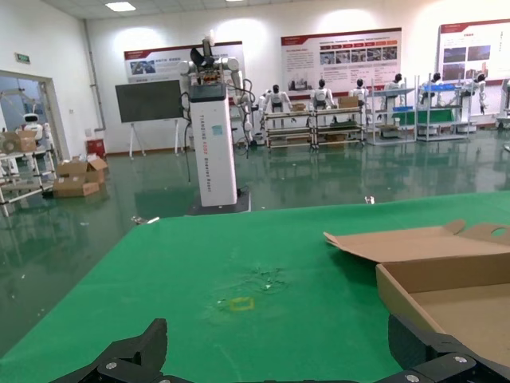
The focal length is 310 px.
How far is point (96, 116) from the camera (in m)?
6.84
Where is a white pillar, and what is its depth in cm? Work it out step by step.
Pixel: (213, 140)
Endpoints: (207, 85), (219, 205)
Size in pixels = √((219 − 207)² + (205 − 85)²) = 121 px
Actual size ≈ 108.6 cm
Depth = focal length × actual size ÷ size in pixels = 310 × 108.6 ÷ 121 = 278.2 cm
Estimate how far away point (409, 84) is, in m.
6.41
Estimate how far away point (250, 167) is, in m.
4.80
